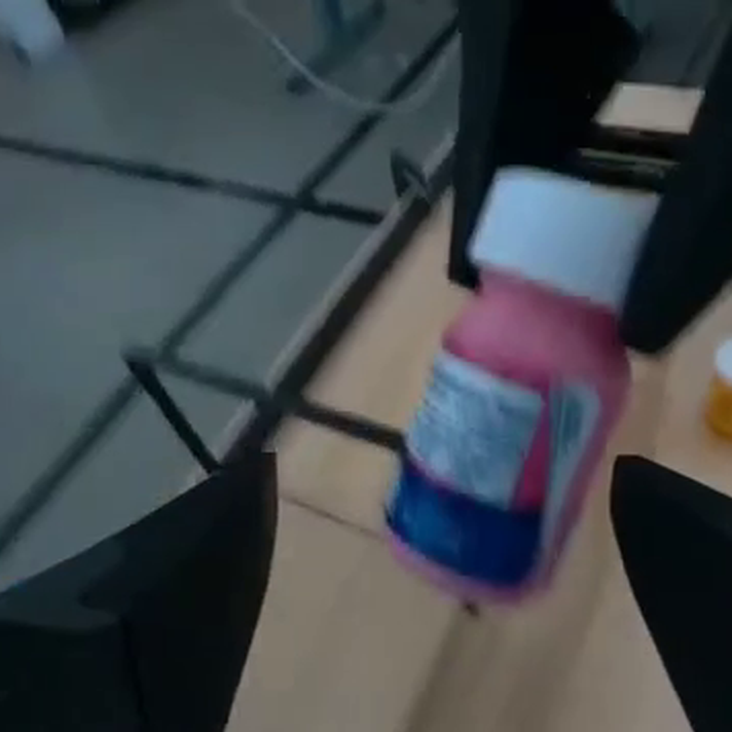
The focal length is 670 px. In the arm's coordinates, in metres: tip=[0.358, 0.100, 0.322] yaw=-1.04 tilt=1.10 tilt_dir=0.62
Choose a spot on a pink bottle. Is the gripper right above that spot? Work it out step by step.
Pink bottle: at (506, 422)
Spot straight below the gripper: (466, 531)
Offset right in the image ≈ 0.009 m
Offset up in the image ≈ 0.012 m
Image right, in the arm's axes = (cos(yaw), sin(yaw)) = (cos(-1.04), sin(-1.04)) = (0.506, -0.862)
Image up, in the arm's axes = (-sin(yaw), cos(yaw)) = (0.862, 0.506)
Move = offset right × image right + offset up × image up = 0.009 × (0.506, -0.862) + 0.012 × (0.862, 0.506) = (0.015, -0.002) m
Goal = tip + move = (0.358, 0.100) + (0.015, -0.002) = (0.373, 0.098) m
Distance to move = √(0.015² + (-0.002)²) = 0.015 m
Lined up (within 0.02 m)? 0.015 < 0.02, so yes
